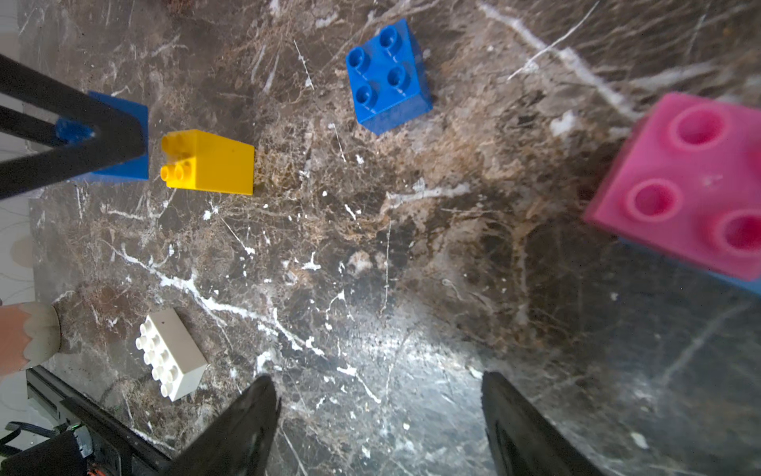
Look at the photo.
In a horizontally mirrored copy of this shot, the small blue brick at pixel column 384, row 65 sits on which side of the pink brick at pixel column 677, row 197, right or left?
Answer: right
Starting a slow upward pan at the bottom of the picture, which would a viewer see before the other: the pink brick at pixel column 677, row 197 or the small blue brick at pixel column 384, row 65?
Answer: the pink brick
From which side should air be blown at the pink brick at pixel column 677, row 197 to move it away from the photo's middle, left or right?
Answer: left
